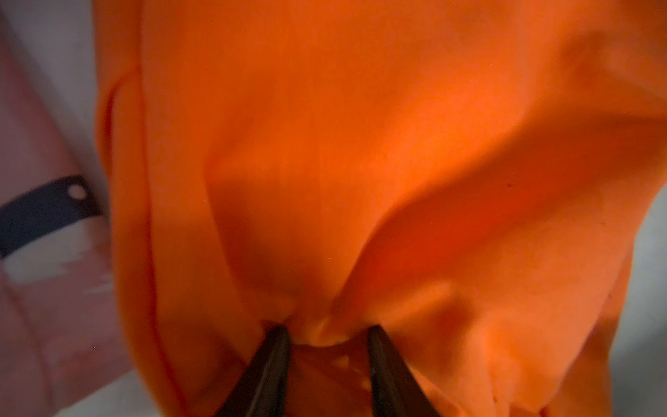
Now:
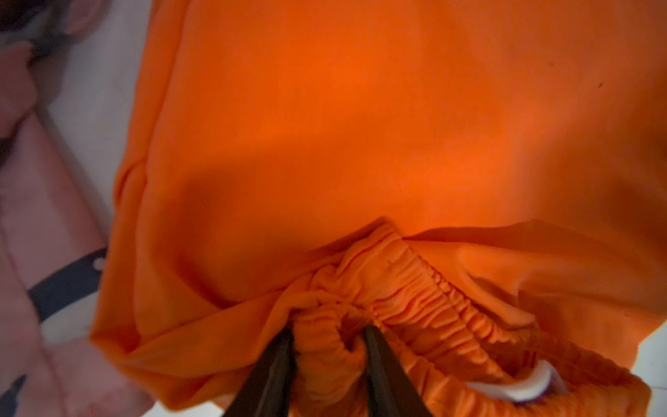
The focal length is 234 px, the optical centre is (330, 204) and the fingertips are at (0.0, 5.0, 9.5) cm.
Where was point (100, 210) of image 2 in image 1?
[71, 130]
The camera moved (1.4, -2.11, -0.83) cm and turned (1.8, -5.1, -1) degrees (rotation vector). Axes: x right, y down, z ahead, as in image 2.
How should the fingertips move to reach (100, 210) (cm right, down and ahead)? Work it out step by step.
Match in image 1: (71, 130)
Lens distortion: small
Corrected for the turn = (71, 130) rotated by (-1.8, 5.1, 1) degrees = (116, 140)
Parallax in y = 140 − 210 = -70 px
Pixels from centre = 140 − 204 = -64 px
Depth = (focal length × move down − pixels from centre × move ahead) / parallax = (234 × (-2.11) − (-64) × (-0.83)) / (-70) = (-493.74 − 53.12) / (-70) = -546.86 / (-70) = 7.8 cm
Right of the camera = (x − centre x) × depth / focal length = (100 − 330) × 7.8 / 234 = -7.7 cm
Down from the camera = (y − centre y) × depth / focal length = (210 − 204) × 7.8 / 234 = 0.2 cm
Offset = (right, down, depth) − fingertips = (-7.7, 0.2, 7.8) − (0.0, 5.0, 9.5) = (-7.7, -4.8, -1.7) cm
Is that point where the fingertips would close? no
